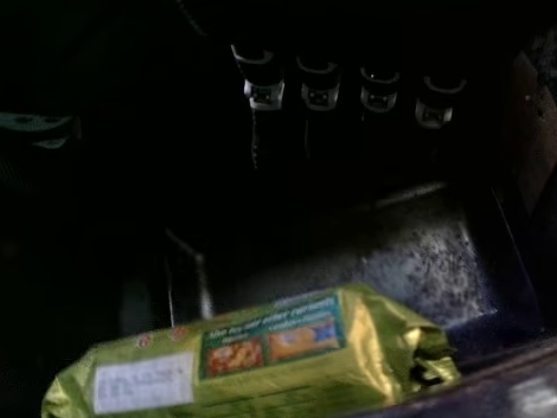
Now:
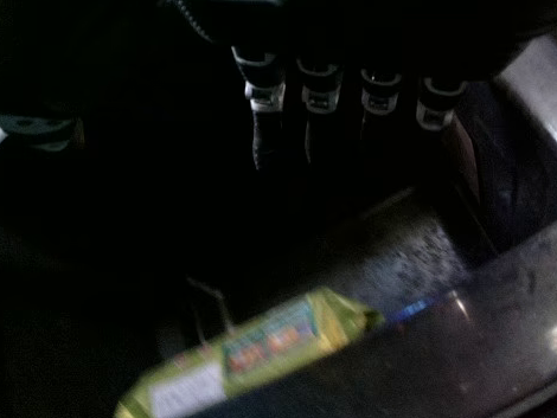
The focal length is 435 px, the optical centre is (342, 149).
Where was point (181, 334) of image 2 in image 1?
[147, 291]
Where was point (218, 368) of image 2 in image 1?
[191, 359]
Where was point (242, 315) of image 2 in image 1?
[221, 286]
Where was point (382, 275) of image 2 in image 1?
[388, 273]
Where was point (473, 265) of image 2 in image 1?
[495, 283]
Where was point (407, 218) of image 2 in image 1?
[429, 215]
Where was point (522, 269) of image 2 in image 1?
moved
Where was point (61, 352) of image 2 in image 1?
[2, 288]
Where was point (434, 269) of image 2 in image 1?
[450, 278]
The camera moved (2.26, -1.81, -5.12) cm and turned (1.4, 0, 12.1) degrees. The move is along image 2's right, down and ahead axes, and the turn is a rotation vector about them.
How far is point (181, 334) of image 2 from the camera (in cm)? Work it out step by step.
Match in image 1: (147, 291)
Lens distortion: too large to triangulate
Depth: about 37.3 cm
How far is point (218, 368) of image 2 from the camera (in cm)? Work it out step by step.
Match in image 1: (191, 359)
Lens distortion: too large to triangulate
Depth: about 17.7 cm
